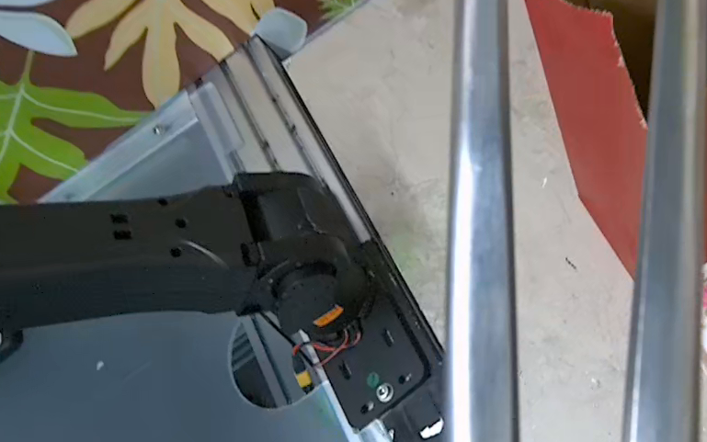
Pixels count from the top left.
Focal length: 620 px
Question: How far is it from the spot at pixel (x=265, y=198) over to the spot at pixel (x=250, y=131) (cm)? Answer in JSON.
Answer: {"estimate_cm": 24.9}

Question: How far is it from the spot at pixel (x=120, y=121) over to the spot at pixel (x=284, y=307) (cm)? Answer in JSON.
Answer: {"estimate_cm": 36.2}

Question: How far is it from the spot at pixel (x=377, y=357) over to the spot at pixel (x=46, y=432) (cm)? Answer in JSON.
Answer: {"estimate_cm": 29.8}

